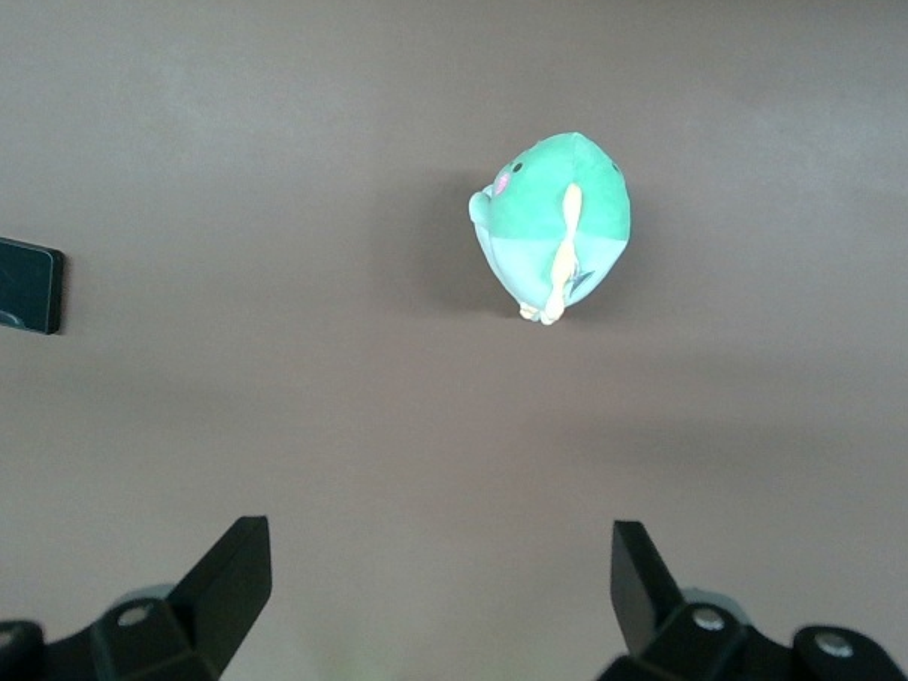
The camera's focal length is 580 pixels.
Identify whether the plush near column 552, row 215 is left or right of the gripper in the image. right
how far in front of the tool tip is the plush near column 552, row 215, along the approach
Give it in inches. 9.4 in
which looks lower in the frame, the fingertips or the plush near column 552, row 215 the fingertips
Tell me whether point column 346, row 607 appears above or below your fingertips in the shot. below
